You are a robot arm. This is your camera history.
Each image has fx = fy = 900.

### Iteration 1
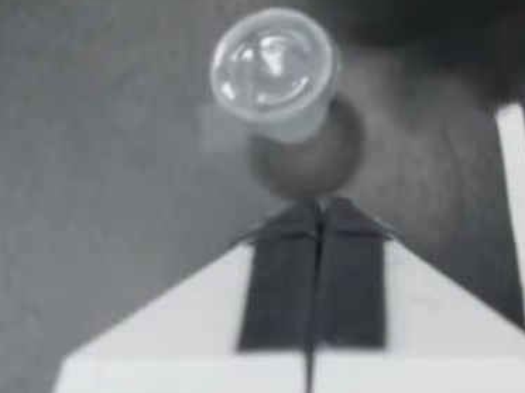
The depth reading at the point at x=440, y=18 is 348 millimetres.
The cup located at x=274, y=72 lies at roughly 319 millimetres from the camera.
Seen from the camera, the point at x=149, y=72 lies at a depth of 374 millimetres.

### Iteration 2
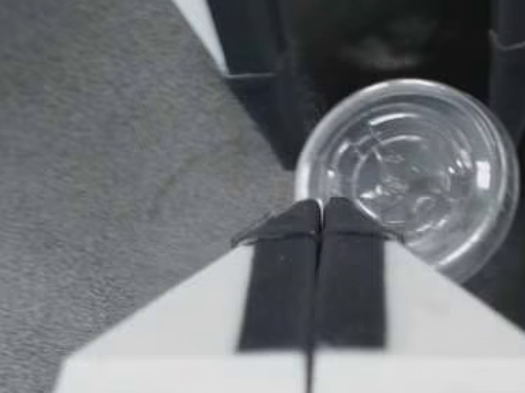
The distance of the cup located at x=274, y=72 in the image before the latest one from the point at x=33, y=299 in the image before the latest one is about 125 millimetres.

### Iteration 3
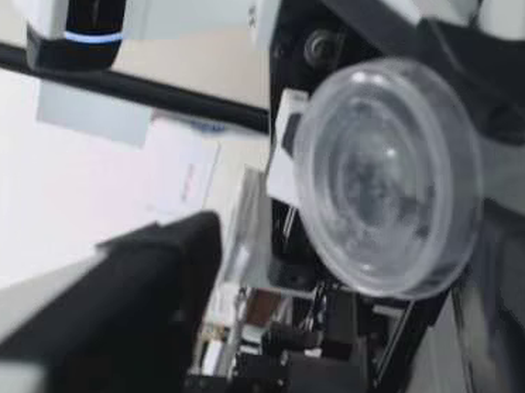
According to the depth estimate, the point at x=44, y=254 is 4503 millimetres from the camera.
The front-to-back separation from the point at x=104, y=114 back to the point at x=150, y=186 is 615 millimetres.
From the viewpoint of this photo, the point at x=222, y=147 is 4396 millimetres away.
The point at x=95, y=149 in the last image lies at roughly 4308 millimetres from the camera.

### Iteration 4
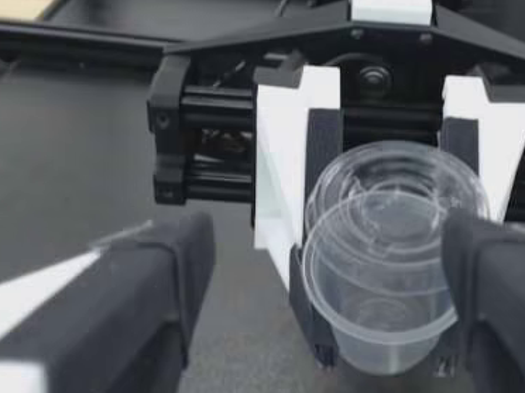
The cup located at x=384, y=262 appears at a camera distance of 211 millimetres.
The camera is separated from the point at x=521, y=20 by 551 millimetres.
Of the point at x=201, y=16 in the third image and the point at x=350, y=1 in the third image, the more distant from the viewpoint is the point at x=201, y=16 in the third image.
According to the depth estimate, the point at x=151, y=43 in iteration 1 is 380 millimetres from the camera.
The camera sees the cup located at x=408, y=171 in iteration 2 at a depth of 173 millimetres.
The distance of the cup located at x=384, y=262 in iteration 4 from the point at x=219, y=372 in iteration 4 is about 218 millimetres.
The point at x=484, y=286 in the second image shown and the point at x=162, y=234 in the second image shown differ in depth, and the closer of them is the point at x=484, y=286 in the second image shown.
